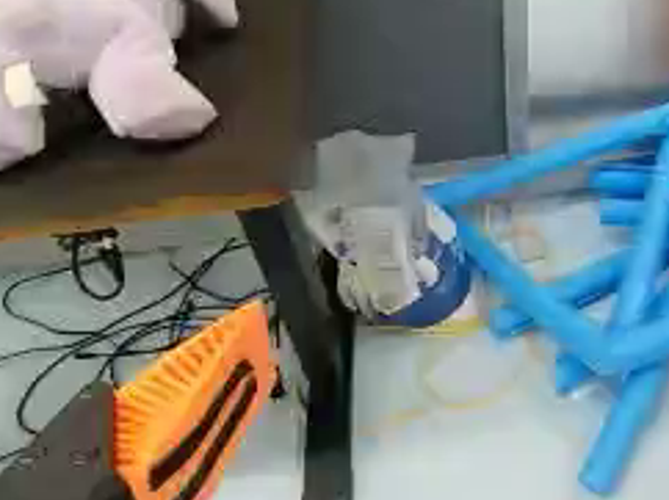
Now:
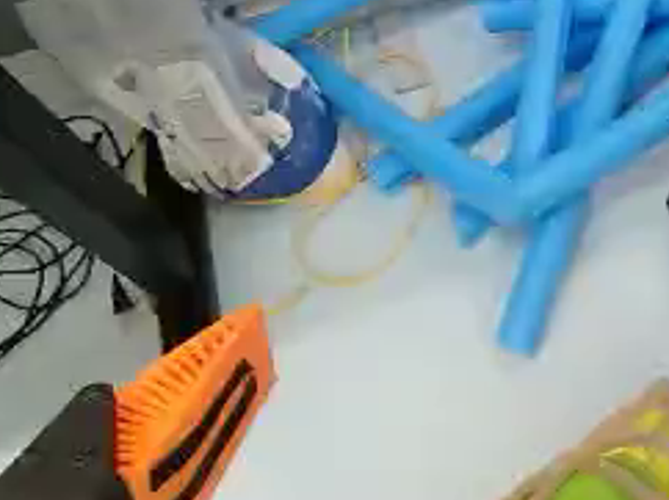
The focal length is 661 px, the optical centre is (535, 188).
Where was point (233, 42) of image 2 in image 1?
[415, 200]
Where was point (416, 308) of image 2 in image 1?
[512, 439]
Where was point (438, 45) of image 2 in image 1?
[559, 229]
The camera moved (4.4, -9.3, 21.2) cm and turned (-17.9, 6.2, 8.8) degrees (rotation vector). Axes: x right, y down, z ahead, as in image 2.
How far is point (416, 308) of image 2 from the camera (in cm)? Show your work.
Same point in image 1: (512, 439)
Lens distortion: small
Corrected for the turn = (512, 439) rotated by (17.9, -6.2, -8.8) degrees = (465, 229)
Shift in y = 229 - 308 = -79 px
Pixels from centre = 229 - 188 = 41 px
Depth = (focal length × move down - pixels from centre × move ahead) / shift = (661 × (-9.3) - 41 × 21.2) / (-79) = (-6147.3 - 869.2) / (-79) = -7016.5 / (-79) = 88.8 cm
